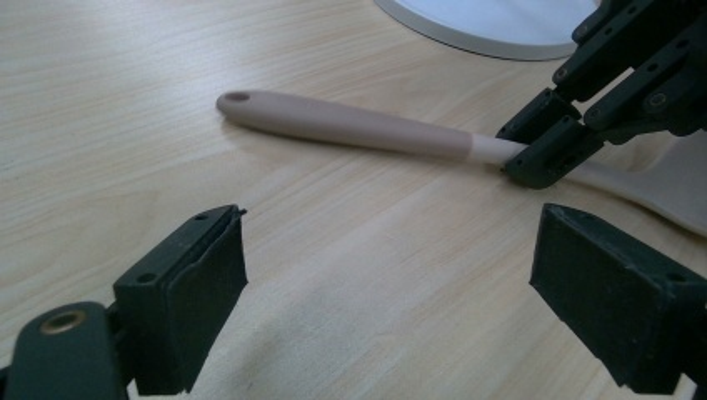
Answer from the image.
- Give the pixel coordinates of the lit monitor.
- I can't tell, because I don't see any lit monitor.
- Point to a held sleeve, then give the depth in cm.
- I can't spot any held sleeve.
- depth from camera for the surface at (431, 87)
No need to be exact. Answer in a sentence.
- Relative to the camera, the surface at (431, 87) sits at a depth of 23cm.
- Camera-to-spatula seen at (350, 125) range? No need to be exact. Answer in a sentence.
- The distance from the camera to the spatula seen at (350, 125) is 18cm.
